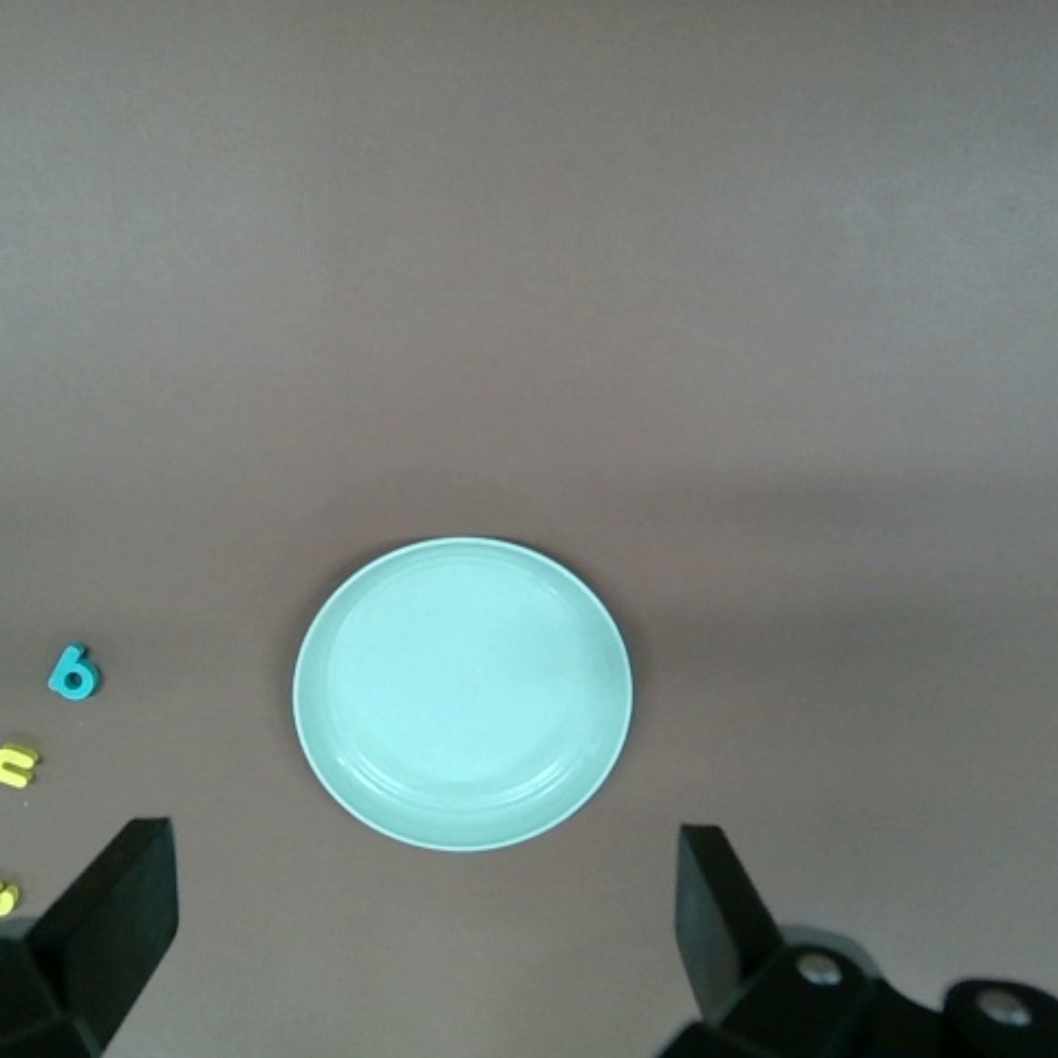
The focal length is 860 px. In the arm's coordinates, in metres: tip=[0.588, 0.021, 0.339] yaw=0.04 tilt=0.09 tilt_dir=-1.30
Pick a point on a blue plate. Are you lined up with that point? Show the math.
Blue plate: at (463, 677)
Going straight down, the gripper lands at: (453, 516)
Offset right in the picture ≈ 0.004 m
Offset up in the picture ≈ -0.099 m
Picture right, in the arm's axes = (cos(yaw), sin(yaw)) = (cos(0.04), sin(0.04)) = (0.999, 0.040)
Picture up, in the arm's axes = (-sin(yaw), cos(yaw)) = (-0.040, 0.999)
Move = offset right * picture right + offset up * picture up = 0.004 * (0.999, 0.040) + (-0.099) * (-0.040, 0.999) = (0.008, -0.099) m
Target = tip + move = (0.588, 0.021) + (0.008, -0.099) = (0.596, -0.078) m
Length of the move = sqrt(0.008^2 + (-0.099)^2) = 0.099 m
Lined up (within 0.02 m)? 0.099 >= 0.02, so no
